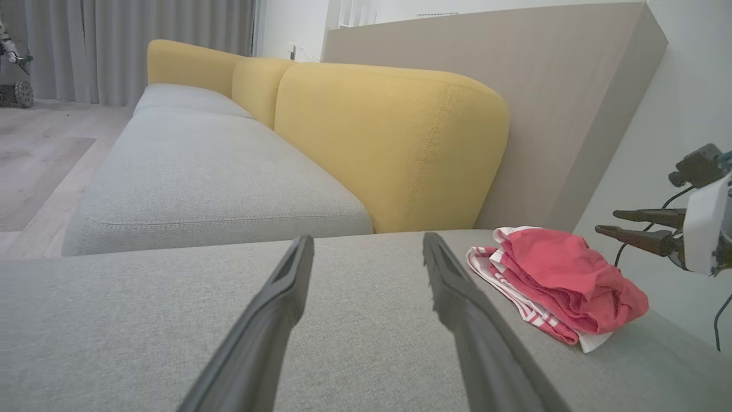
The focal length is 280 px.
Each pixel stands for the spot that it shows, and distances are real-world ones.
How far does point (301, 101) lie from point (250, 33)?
2.614 meters

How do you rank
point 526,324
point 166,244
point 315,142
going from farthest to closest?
1. point 315,142
2. point 166,244
3. point 526,324

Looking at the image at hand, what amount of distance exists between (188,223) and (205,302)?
0.862 feet

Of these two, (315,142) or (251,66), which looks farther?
(251,66)

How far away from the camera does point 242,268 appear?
0.313 meters

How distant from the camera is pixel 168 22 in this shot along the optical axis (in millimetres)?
2598

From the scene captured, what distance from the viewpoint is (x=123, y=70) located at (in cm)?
257.3

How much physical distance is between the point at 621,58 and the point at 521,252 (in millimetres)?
544

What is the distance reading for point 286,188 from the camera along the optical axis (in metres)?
0.609

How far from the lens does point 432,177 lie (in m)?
0.642

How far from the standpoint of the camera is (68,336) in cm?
19.2

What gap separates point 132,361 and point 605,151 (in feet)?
3.284

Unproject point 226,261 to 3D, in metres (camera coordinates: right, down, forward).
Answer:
(-0.160, 0.050, 0.319)

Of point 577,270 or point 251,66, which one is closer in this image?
point 577,270

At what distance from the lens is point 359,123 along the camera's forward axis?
2.593ft

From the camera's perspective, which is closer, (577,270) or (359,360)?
(359,360)

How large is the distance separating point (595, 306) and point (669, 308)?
61.6 cm

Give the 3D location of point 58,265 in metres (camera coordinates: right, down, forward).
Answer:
(-0.304, 0.047, 0.260)

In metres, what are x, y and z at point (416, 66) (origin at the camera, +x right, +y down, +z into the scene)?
(0.190, -0.574, 1.048)

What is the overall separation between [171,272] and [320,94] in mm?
874

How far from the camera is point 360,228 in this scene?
66.4 cm

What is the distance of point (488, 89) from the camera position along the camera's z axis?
0.667 meters

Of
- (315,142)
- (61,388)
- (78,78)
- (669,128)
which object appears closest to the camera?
(61,388)
